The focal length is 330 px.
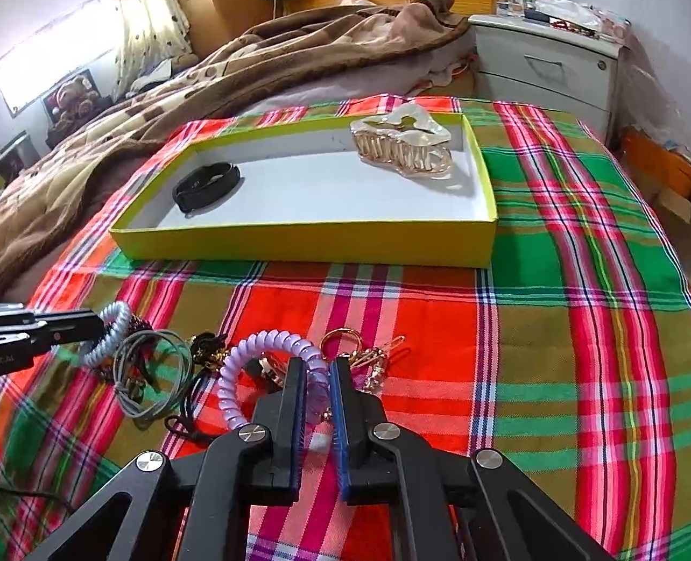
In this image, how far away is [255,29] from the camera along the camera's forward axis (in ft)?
3.614

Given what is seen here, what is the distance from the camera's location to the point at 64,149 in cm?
95.4

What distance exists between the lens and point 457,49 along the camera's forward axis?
0.699 m

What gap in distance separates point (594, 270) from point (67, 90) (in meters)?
2.661

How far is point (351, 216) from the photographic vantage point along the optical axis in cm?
22.0

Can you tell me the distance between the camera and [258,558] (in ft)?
0.306

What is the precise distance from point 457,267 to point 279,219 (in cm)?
12.7

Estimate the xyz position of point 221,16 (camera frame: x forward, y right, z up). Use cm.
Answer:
(139.1, -68.0, 156.8)

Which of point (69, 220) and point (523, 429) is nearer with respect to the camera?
point (523, 429)

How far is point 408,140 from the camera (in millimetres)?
219

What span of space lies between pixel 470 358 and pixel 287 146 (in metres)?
0.250

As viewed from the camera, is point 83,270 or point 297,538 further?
point 83,270

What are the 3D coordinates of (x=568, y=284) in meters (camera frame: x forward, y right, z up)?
(0.157, 0.127, -0.002)

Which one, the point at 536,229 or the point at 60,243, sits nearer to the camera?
the point at 536,229

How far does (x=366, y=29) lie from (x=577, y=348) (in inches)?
44.44

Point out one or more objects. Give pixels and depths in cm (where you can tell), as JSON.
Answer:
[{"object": "white nightstand", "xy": [549, 58], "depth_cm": 54.5}, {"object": "yellow-green box", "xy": [307, 247], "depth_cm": 18.8}, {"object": "light blue coil hair tie", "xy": [110, 335]}, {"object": "purple coil hair tie", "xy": [242, 370]}, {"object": "black band", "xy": [208, 187]}]

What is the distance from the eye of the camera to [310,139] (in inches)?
11.35

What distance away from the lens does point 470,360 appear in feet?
0.469
